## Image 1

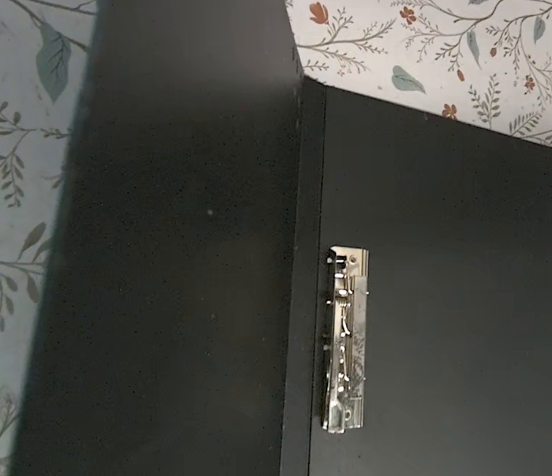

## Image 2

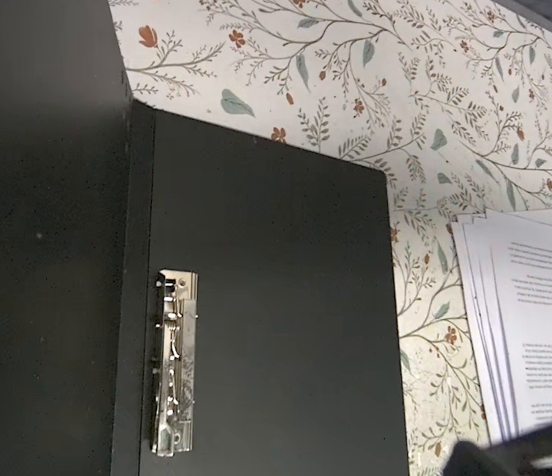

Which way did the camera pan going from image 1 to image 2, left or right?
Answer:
Right
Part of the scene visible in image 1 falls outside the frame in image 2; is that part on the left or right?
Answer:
Left
